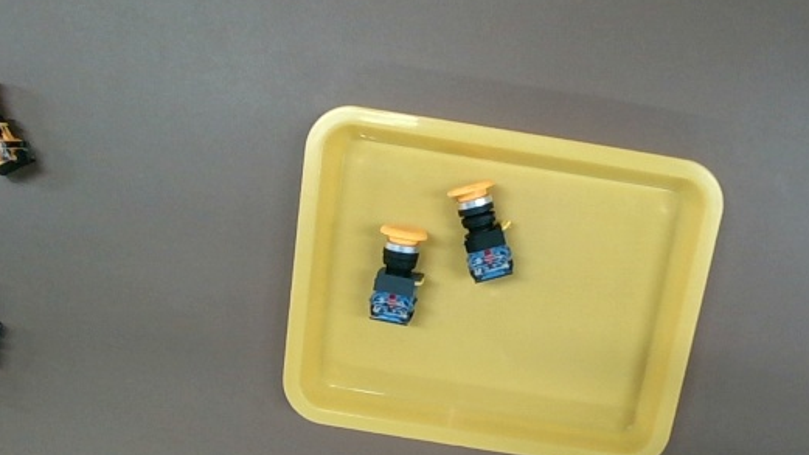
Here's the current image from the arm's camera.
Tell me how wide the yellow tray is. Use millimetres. about 335 mm
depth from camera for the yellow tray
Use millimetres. about 526 mm
